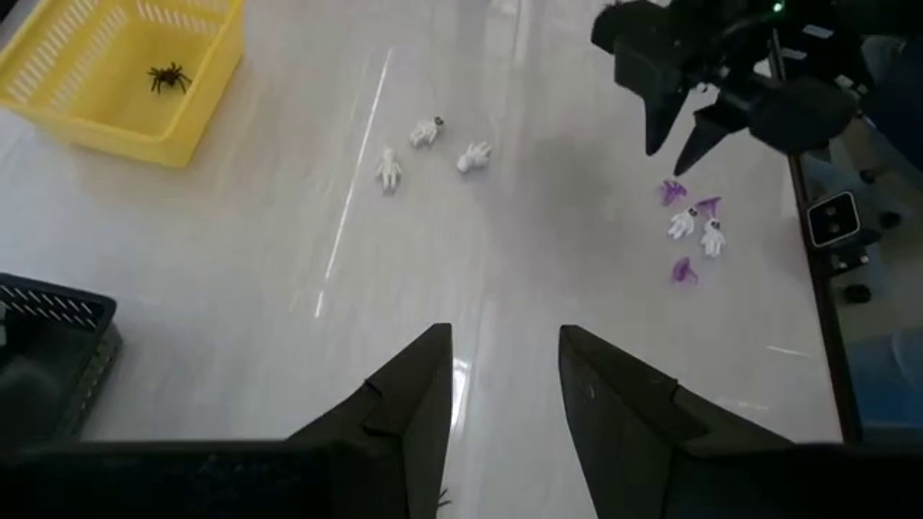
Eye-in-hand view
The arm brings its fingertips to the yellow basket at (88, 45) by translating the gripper 29.4 centimeters left, 9.2 centimeters up and 28.5 centimeters forward.
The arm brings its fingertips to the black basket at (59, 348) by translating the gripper 26.2 centimeters left, 9.1 centimeters down and 15.4 centimeters forward.
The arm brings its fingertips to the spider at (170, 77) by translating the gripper 24.7 centimeters left, 7.0 centimeters up and 30.1 centimeters forward.
